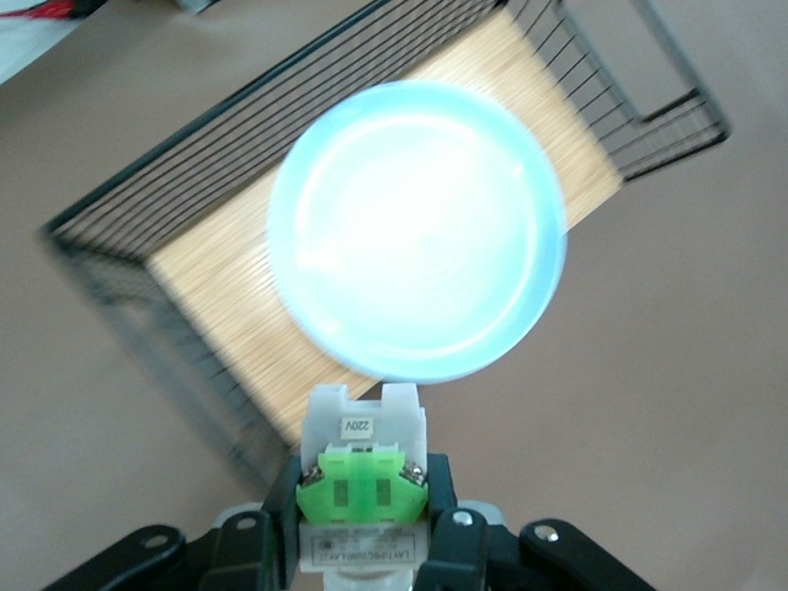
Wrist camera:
The real width of the plate seen at (416, 228) is roughly two hundred millimetres.
The plate seen at (416, 228) lies at roughly three hundred eighteen millimetres from the camera.
